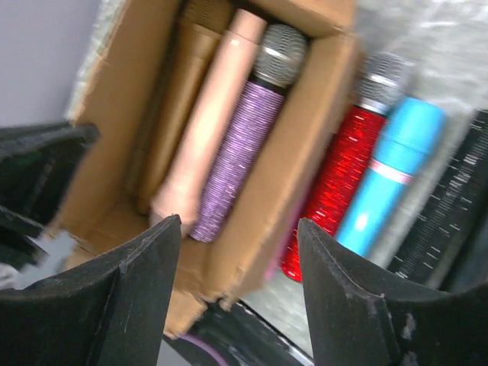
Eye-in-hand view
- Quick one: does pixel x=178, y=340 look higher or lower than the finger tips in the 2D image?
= lower
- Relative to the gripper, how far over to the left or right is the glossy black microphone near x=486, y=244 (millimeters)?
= right 204
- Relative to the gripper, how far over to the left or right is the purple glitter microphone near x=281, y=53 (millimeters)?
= right 33
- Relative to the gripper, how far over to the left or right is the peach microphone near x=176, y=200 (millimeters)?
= left 68
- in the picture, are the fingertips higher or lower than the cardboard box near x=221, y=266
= higher
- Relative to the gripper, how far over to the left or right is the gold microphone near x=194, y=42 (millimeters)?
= left 46
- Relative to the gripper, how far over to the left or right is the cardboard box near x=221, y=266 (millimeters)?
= left 21
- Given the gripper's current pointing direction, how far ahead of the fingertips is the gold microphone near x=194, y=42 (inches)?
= 8.1
